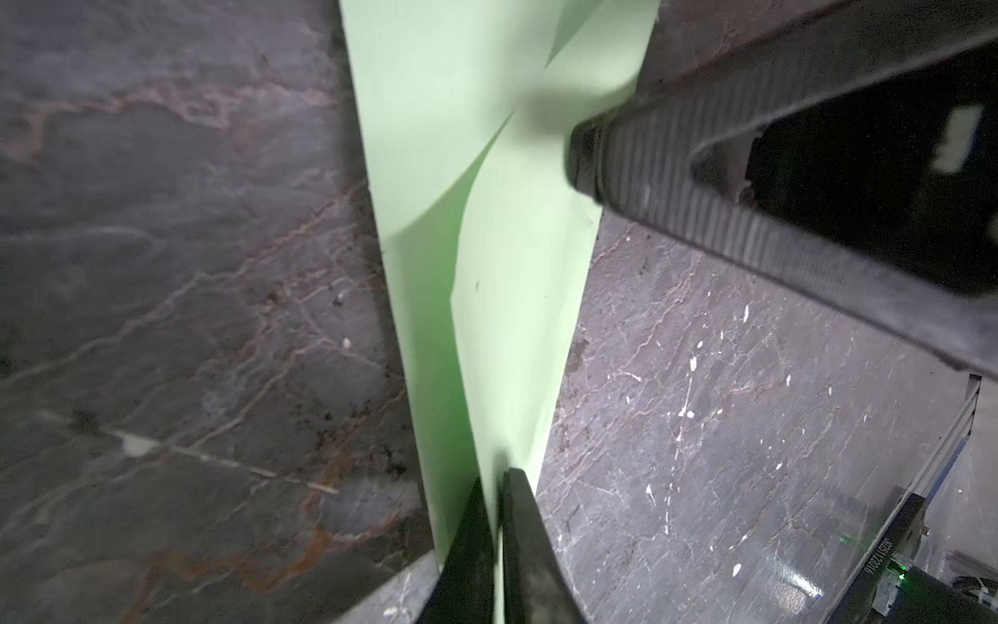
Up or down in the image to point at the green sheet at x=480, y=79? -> up
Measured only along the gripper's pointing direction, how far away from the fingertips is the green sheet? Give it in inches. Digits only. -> 0.9
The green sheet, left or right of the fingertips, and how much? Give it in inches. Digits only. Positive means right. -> -0.1
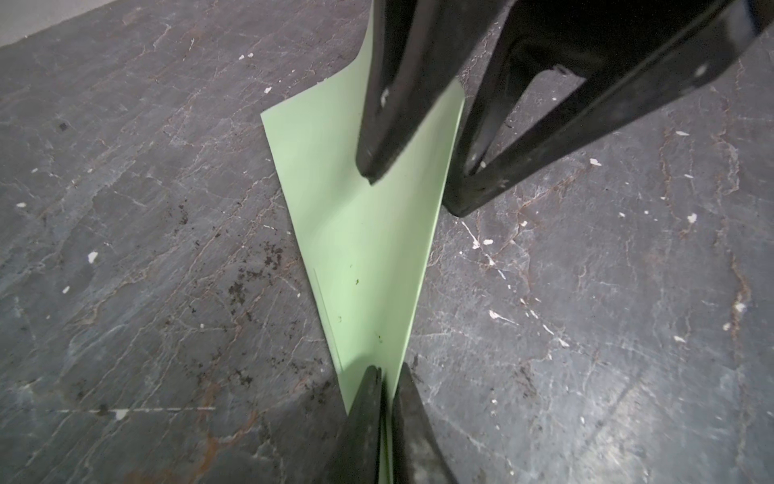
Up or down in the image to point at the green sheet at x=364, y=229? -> up
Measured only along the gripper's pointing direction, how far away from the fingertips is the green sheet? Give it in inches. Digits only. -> 2.3
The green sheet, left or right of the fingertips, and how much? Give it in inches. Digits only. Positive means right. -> -0.4
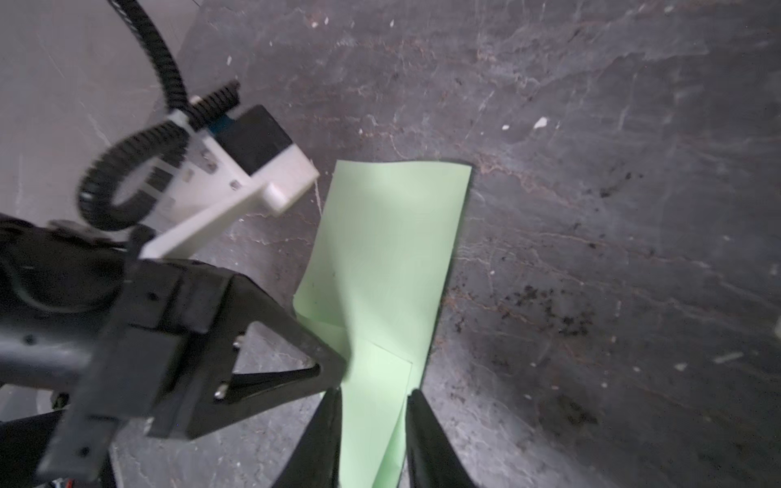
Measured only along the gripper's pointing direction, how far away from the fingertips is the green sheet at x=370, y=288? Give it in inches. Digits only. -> 3.1
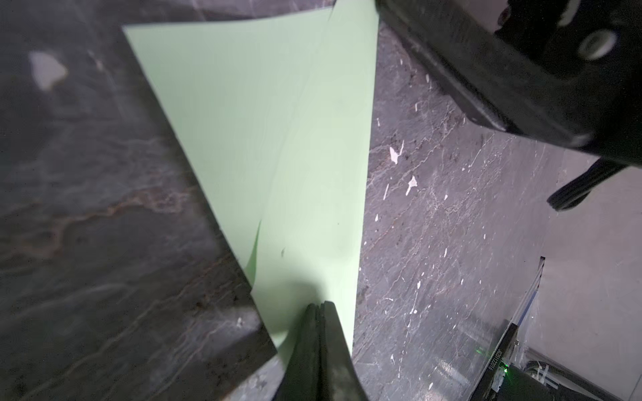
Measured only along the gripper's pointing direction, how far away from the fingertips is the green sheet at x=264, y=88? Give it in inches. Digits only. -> 0.4
